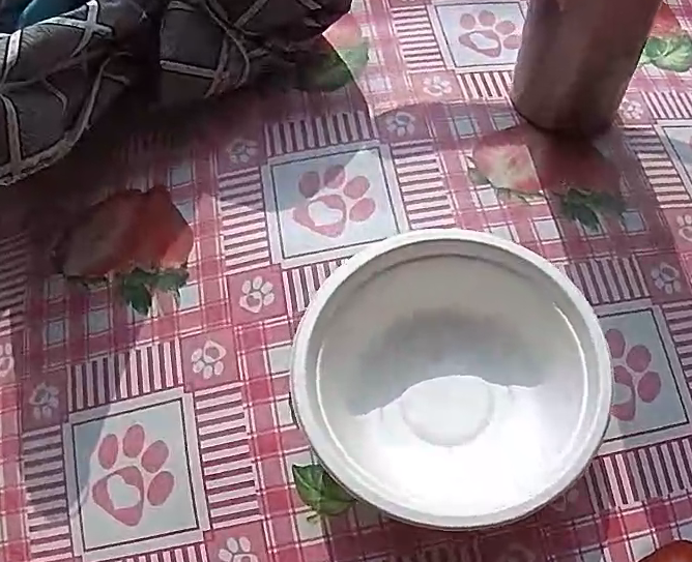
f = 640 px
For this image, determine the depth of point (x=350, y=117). Point (x=350, y=117) sits about 39.3 cm away.
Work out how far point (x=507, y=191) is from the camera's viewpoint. It's about 35.8 cm away.
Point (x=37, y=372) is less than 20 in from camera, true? yes
